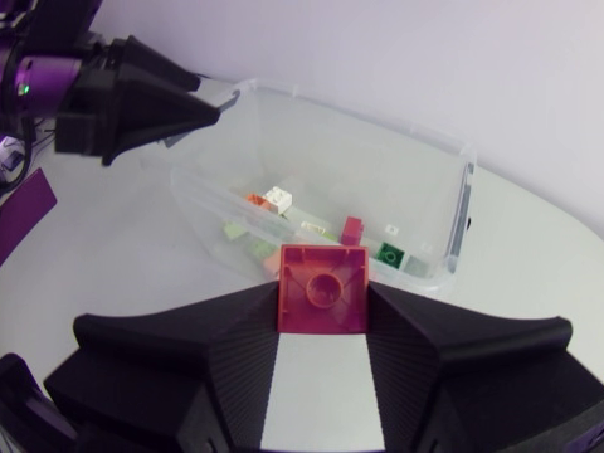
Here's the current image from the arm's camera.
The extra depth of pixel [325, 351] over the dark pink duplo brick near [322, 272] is twenty centimetres.
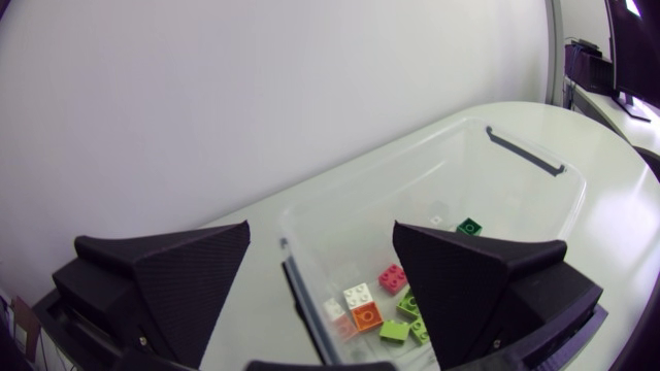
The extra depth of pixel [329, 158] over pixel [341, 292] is twenty-eight centimetres.
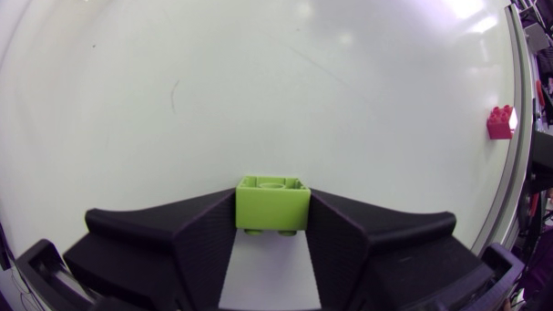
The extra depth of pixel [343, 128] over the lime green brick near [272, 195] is three centimetres.
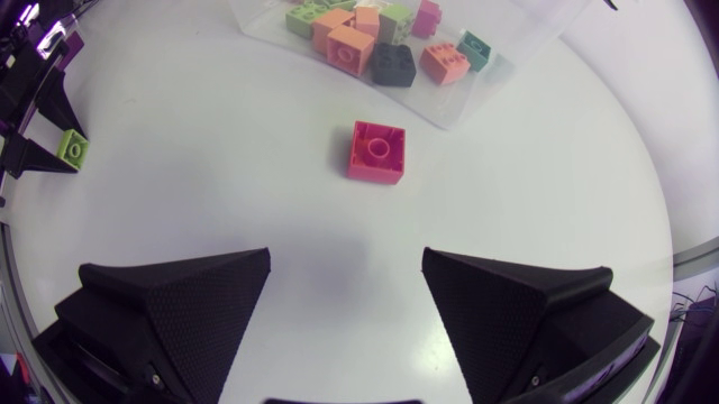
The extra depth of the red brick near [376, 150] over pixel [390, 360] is four centimetres.
